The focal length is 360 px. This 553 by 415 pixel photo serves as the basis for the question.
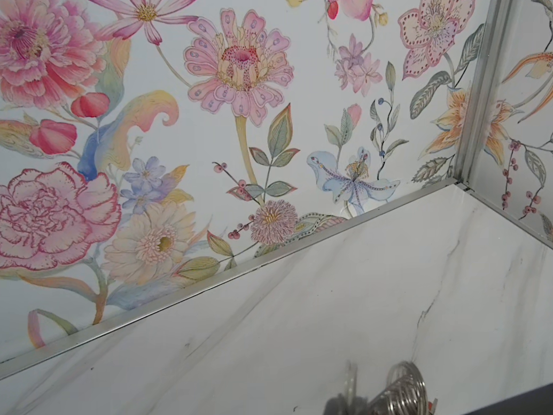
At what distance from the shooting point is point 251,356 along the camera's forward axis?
49.8 cm

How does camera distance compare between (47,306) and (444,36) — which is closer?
(47,306)

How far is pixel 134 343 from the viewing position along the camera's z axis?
54.3 centimetres

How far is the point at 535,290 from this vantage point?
1.658 feet

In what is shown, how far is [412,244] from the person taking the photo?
0.621 metres

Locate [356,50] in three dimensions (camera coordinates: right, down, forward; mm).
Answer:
(131, -237, 571)

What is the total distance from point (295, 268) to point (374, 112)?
0.989 ft

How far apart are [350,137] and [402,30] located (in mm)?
188

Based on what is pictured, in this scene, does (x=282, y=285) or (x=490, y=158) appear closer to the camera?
(x=282, y=285)

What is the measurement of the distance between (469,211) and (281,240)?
0.383m

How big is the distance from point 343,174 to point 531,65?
0.398 m

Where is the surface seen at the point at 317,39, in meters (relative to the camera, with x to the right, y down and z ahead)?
(0.065, -0.234, 0.540)

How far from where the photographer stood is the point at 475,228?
63.3 cm

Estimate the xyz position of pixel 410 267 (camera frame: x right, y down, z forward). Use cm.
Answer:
(22.9, 9.5, 58.0)

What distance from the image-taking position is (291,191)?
0.656 meters

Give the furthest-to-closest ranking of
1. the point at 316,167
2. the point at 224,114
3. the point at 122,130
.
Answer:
the point at 316,167, the point at 224,114, the point at 122,130

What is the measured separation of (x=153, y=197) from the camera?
22.08 inches

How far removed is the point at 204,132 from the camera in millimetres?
547

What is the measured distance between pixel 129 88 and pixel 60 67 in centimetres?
6.7

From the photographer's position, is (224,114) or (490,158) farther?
(490,158)

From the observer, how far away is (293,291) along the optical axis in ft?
1.884

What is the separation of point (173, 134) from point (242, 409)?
34.5 centimetres

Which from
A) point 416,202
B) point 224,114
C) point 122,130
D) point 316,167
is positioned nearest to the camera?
point 122,130
